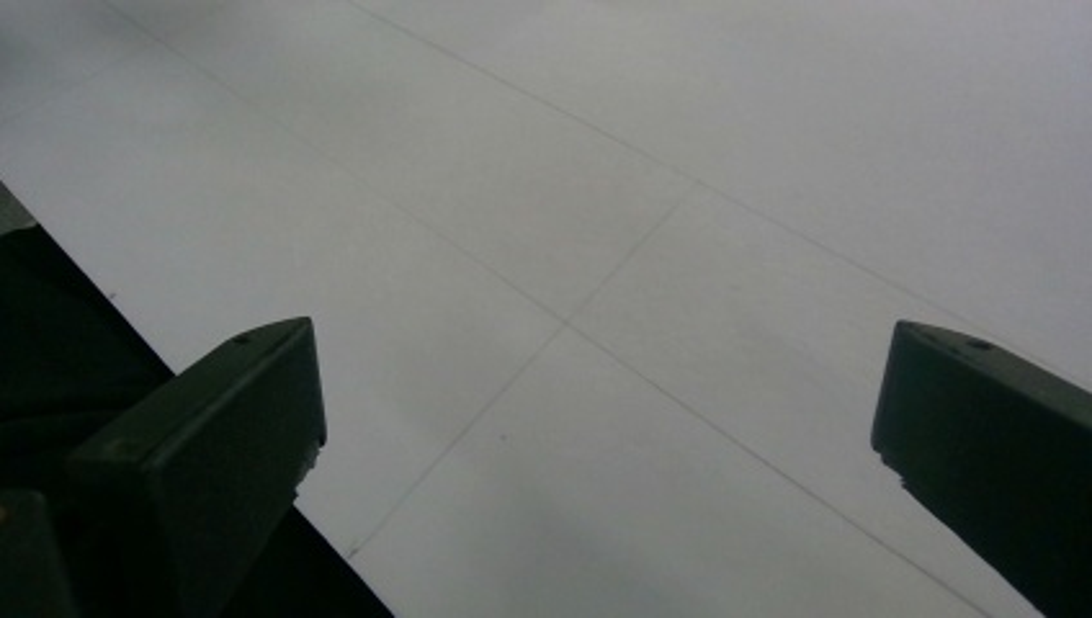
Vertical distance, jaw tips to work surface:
8.4 cm
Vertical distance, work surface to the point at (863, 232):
0.0 cm
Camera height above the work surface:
18.5 cm
